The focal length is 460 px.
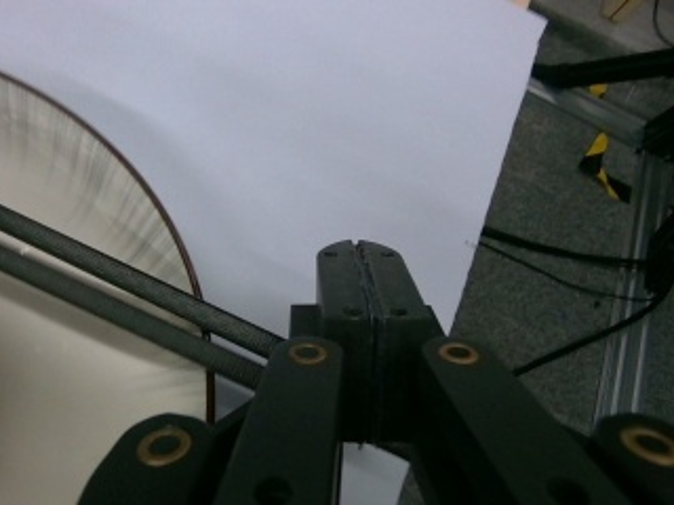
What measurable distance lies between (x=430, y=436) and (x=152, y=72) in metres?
0.142

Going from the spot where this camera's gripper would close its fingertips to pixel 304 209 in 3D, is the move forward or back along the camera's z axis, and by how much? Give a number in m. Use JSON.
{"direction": "forward", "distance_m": 0.036}

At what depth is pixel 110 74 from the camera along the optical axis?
0.484 feet

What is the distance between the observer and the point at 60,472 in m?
0.107

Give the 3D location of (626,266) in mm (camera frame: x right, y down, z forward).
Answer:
(563, 27, 914)

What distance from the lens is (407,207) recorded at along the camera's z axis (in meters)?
0.158

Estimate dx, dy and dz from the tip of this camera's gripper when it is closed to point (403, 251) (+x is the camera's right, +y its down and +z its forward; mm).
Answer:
(18, -7, 40)

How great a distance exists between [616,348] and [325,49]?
0.896 metres

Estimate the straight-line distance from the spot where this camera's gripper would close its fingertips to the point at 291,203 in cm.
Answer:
4.6

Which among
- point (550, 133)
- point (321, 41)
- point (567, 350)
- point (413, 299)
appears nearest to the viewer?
point (413, 299)

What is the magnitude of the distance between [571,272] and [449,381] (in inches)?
36.45

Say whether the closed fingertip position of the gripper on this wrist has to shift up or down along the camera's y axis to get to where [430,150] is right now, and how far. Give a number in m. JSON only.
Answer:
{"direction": "up", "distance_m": 0.043}

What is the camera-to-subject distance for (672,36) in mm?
1130

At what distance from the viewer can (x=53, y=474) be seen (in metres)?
0.107

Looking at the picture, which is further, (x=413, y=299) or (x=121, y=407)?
(x=121, y=407)

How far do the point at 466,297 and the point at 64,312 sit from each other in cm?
76.7

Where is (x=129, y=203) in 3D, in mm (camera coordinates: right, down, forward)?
(-51, -12, 110)

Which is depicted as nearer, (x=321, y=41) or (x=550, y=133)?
(x=321, y=41)

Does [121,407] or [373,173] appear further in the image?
[373,173]

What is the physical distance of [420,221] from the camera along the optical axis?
0.515 ft

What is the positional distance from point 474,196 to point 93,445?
0.139 m

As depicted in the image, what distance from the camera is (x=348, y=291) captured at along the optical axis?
0.090 m

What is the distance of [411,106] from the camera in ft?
0.562

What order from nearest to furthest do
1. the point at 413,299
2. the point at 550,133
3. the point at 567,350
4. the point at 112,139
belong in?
the point at 413,299 < the point at 112,139 < the point at 567,350 < the point at 550,133

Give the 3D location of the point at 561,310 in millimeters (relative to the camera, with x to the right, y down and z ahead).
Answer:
(409, 106, 855)

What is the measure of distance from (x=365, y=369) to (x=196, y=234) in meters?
0.079

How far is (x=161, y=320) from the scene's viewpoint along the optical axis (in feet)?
0.337
